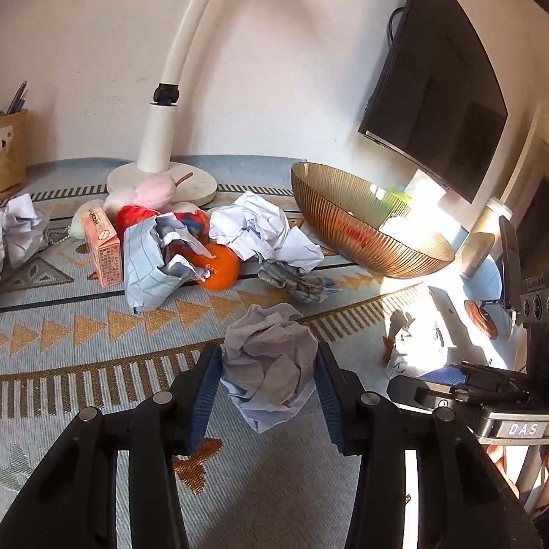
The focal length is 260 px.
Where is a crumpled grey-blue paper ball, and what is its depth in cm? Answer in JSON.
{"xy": [270, 368], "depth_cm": 10.8}
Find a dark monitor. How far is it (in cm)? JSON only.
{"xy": [433, 101], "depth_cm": 41.9}
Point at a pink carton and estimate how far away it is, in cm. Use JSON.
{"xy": [103, 245], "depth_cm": 15.1}
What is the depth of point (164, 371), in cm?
14.3
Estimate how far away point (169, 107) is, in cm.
26.3
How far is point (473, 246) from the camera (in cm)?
43.3
